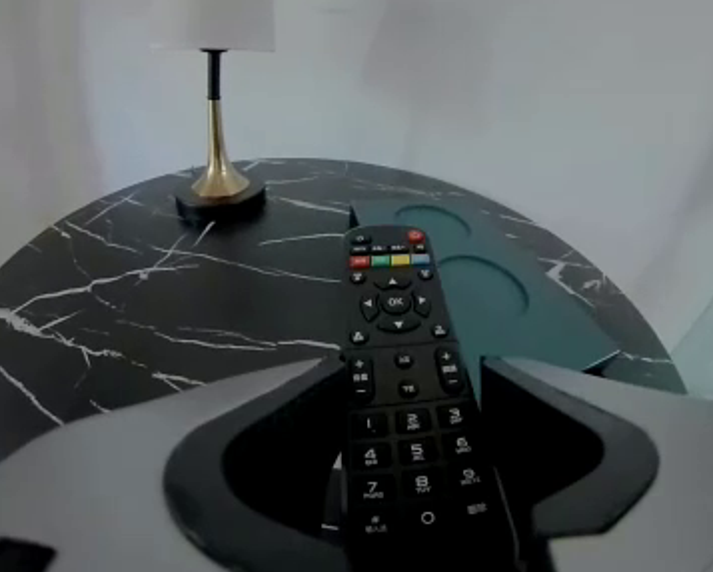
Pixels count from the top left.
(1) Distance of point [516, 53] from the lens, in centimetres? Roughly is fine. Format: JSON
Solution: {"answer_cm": 39}
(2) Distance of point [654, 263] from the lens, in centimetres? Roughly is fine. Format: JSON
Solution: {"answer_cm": 59}
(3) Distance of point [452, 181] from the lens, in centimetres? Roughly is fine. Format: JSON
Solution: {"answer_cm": 58}
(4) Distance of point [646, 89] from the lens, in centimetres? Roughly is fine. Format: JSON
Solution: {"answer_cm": 34}
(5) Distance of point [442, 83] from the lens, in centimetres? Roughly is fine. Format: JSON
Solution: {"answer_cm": 46}
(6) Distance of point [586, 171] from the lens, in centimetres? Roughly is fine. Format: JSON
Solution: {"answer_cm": 49}
